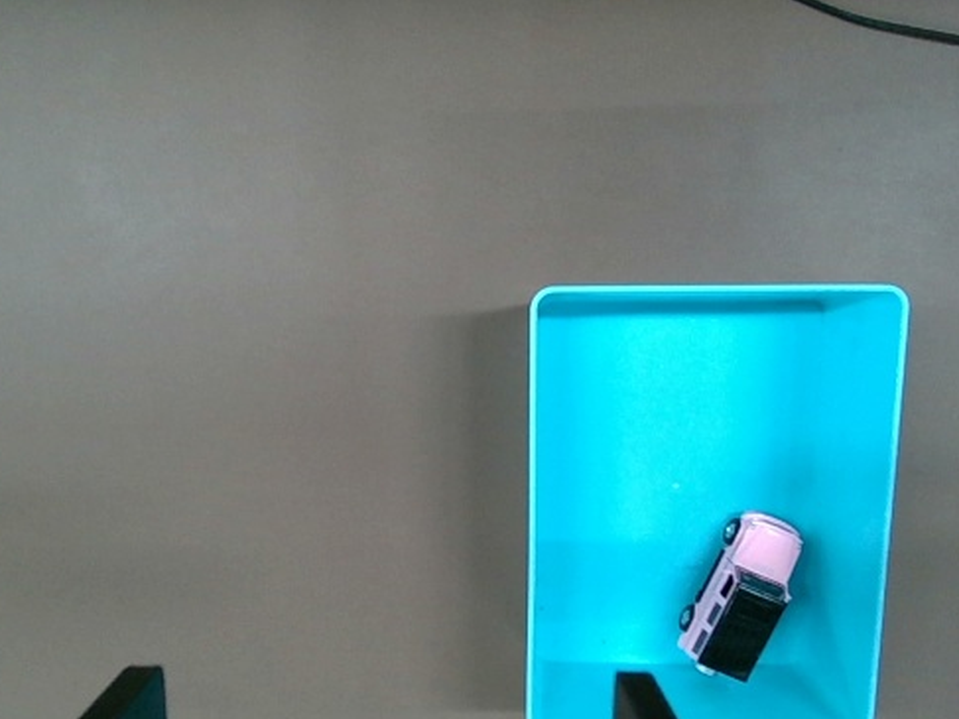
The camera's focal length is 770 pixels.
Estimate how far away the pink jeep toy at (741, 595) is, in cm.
58.8
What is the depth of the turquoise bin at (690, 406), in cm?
55.8
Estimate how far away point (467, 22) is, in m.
0.58
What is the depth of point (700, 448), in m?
0.62
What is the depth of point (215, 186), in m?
0.61
